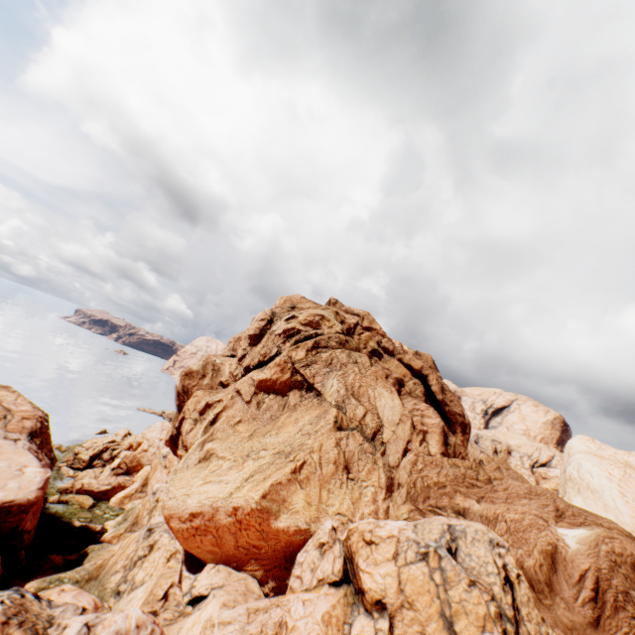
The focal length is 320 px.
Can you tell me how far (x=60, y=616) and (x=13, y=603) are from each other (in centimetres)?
188

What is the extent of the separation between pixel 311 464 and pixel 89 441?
57.1 metres

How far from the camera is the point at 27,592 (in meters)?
13.0

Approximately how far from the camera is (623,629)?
15875 mm

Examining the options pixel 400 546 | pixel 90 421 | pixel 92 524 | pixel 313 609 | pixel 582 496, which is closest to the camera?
pixel 313 609

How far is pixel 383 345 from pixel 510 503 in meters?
20.5

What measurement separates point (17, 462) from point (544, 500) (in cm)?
4079

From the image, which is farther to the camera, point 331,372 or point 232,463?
point 331,372

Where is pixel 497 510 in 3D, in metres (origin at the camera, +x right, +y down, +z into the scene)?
(12.10, 12.96, 21.33)

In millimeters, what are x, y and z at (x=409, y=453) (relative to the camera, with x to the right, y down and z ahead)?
(8586, 12763, 29703)

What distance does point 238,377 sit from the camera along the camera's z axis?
34.7m

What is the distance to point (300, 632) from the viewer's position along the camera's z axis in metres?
16.1

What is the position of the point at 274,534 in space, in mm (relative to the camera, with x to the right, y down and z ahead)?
(-3016, 15150, 22188)

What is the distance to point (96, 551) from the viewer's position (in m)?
28.2

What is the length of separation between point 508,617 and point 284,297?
3242cm

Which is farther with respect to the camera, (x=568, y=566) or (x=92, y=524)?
(x=92, y=524)

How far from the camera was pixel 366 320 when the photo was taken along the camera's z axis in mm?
39562

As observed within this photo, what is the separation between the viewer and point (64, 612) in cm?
1274

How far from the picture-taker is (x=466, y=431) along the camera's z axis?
43.0 m

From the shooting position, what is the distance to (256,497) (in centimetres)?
2214

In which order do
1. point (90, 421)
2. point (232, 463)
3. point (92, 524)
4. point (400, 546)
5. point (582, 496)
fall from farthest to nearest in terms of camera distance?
point (90, 421) → point (92, 524) → point (582, 496) → point (232, 463) → point (400, 546)

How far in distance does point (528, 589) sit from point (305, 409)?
1869 cm

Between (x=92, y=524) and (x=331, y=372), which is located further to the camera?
(x=92, y=524)
